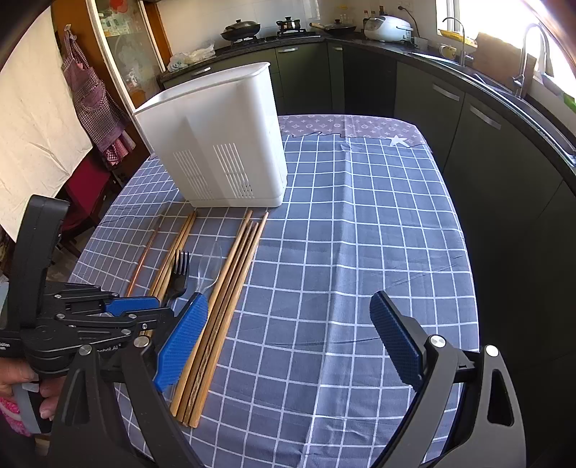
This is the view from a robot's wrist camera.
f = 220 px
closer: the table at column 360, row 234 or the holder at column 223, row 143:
holder
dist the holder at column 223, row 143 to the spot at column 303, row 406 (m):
0.24
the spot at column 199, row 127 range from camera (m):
0.18
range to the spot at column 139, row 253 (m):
0.26
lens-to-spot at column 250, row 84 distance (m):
0.14
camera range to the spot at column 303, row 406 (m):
0.14
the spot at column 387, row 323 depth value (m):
0.09
